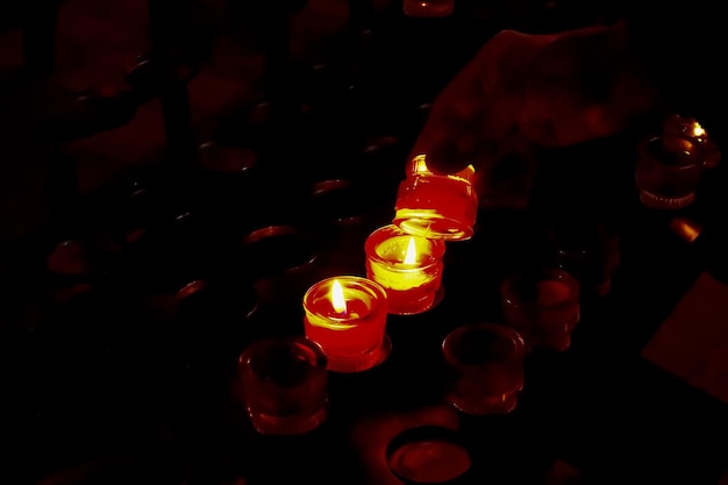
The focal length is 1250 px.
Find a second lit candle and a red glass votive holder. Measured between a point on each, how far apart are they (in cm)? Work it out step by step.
Second lit candle: pixel (405, 269), depth ≈ 87.4 cm
Red glass votive holder: pixel (347, 321), depth ≈ 82.4 cm
Difference across the image ≈ 5.2 cm
Depth difference = 87.4 - 82.4 = 5.0 cm
Distance = sqrt(difference across the image^2 + depth difference^2) = sqrt(5.2^2 + 5.0^2) = 7.2 cm
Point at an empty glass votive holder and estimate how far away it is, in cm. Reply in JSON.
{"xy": [284, 385], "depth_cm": 79.2}
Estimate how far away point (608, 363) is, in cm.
91.5
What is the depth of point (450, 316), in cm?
92.0
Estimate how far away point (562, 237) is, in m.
0.989
